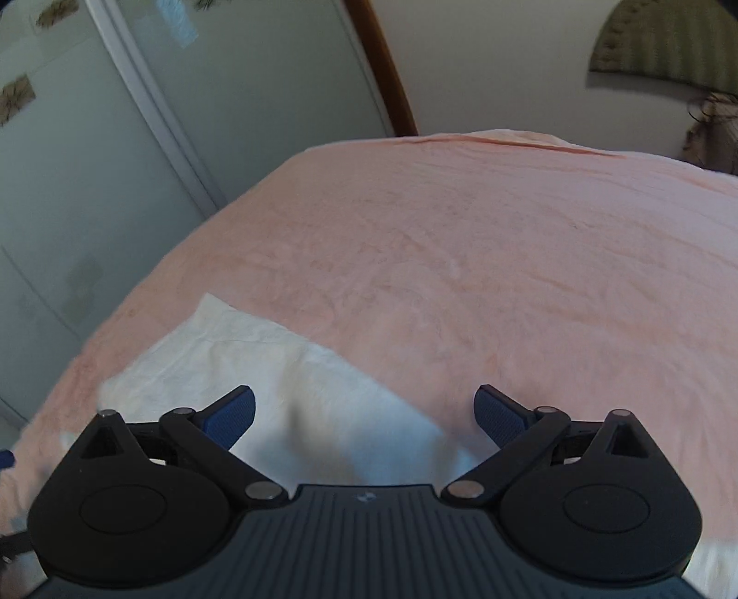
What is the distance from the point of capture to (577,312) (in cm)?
20.2

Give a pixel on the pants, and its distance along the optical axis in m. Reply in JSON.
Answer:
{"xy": [258, 368], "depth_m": 0.214}

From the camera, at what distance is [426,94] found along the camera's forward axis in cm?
123.9

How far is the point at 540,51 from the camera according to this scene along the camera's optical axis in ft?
2.58

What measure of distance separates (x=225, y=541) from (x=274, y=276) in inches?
13.32

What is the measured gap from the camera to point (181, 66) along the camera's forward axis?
0.67 metres

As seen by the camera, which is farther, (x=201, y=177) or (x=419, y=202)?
(x=201, y=177)

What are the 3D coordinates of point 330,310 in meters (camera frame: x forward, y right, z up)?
(0.294, -0.035, 0.004)

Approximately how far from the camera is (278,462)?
17.4 centimetres

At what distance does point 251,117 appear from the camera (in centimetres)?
87.6

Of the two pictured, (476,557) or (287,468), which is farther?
(287,468)

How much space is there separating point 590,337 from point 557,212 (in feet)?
0.45

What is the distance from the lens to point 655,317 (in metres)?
0.17

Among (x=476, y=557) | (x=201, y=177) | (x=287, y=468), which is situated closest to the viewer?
(x=476, y=557)

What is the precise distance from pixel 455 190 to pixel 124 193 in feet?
2.69

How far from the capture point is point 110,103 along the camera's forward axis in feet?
1.85

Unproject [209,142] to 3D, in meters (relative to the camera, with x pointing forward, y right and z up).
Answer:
(0.810, -0.458, 0.491)

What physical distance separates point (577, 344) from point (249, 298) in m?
0.31
